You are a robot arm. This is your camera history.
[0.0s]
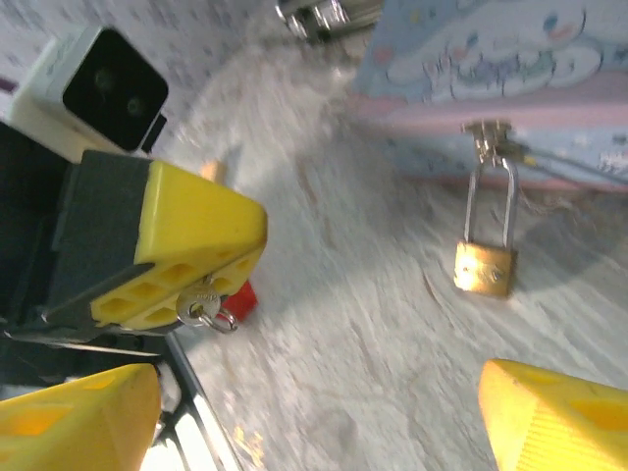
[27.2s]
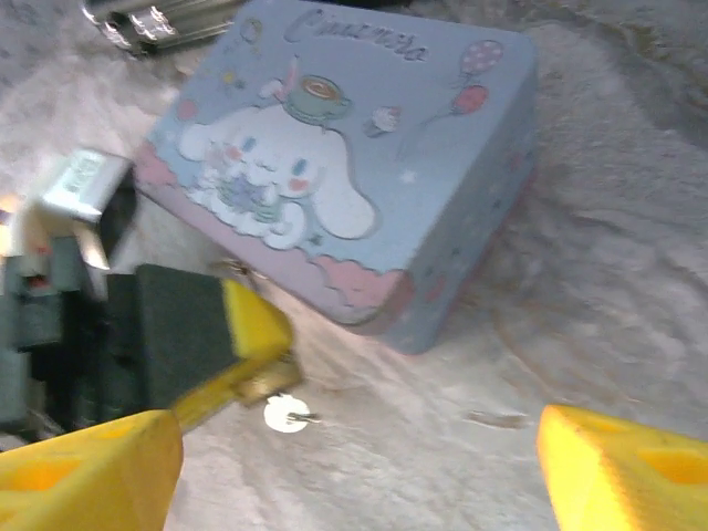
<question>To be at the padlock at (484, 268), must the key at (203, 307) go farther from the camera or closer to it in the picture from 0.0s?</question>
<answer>farther</answer>
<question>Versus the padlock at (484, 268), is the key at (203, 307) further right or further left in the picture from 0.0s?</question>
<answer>left</answer>
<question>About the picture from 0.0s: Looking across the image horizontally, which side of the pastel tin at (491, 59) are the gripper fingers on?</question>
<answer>left</answer>
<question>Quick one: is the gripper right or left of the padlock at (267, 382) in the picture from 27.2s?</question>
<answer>right</answer>
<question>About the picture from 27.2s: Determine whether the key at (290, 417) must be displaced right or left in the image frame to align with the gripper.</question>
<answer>right</answer>
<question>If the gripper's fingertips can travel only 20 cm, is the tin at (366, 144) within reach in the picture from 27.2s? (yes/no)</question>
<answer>Yes.</answer>
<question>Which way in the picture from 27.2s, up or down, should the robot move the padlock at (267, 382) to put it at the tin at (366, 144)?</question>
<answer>up</answer>
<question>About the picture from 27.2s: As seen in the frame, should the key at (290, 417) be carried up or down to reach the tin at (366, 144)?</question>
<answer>up</answer>
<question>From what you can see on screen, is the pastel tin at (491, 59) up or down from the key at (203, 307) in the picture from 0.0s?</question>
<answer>up</answer>
